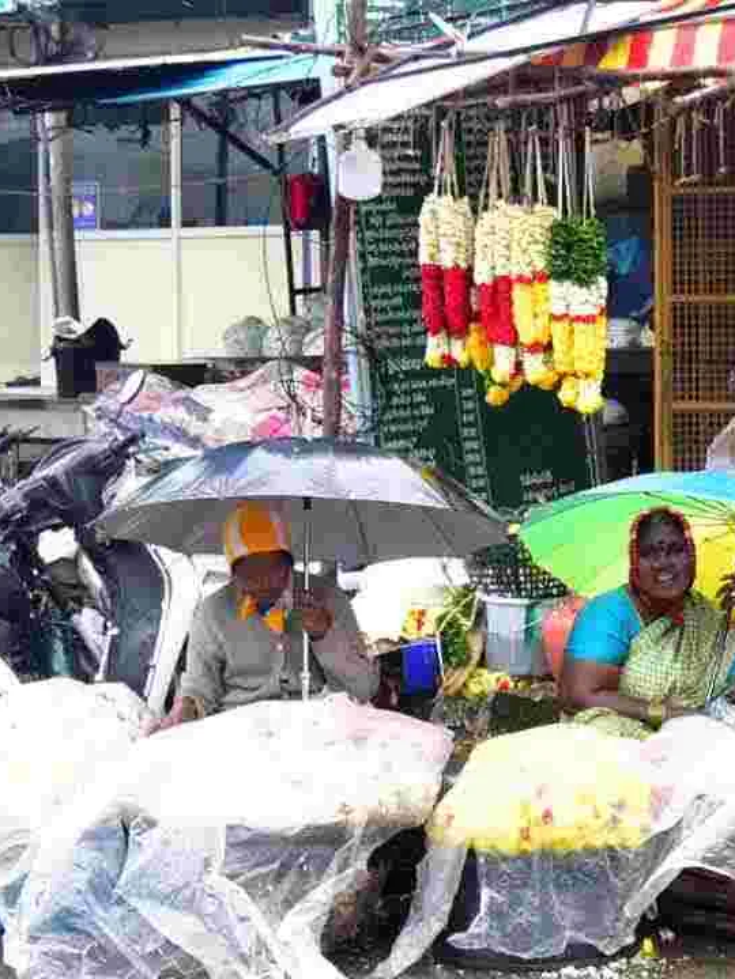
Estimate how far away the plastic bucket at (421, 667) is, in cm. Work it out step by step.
Endpoints: (422, 639), (422, 694)
True span ≈ 22.6 cm
Span in pixels = 694 - 639 = 55 px
Focal length ≈ 2260 px
Distance from the camera = focal length * true span / span in pixels = 2260 * 22.6 / 55 = 928.7 cm
